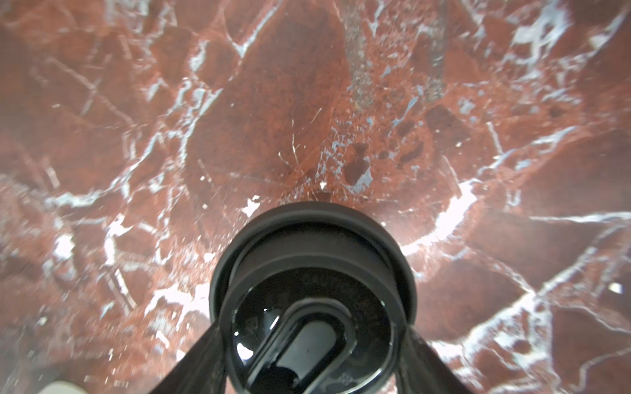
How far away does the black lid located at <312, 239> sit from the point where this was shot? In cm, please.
The depth is 7.9cm.
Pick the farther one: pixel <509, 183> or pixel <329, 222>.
Pixel <509, 183>, by depth.
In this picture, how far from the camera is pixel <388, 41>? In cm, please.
12.5cm from the camera.
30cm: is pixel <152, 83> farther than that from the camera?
No
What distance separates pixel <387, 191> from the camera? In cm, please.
Approximately 14.3cm.
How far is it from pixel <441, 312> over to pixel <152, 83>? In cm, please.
I'd say 24.3cm.
